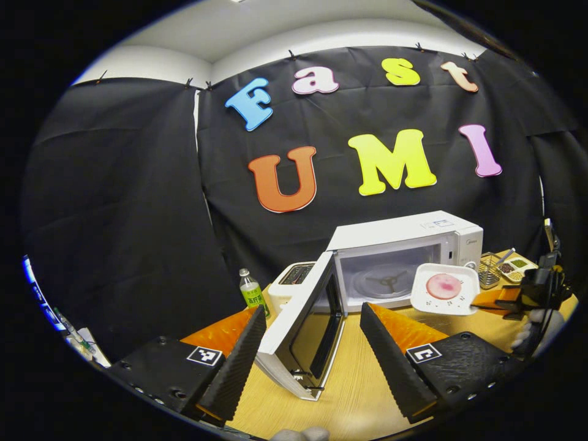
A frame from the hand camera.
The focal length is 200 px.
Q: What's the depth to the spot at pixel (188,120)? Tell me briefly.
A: That's 741 mm.
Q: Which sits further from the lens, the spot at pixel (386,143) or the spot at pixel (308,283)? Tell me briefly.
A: The spot at pixel (386,143) is farther.
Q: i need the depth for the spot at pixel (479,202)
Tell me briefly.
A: About 551 mm from the camera.
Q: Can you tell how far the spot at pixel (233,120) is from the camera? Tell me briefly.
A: It's roughly 816 mm from the lens.
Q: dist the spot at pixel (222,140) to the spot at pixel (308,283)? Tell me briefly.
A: It's about 838 mm.
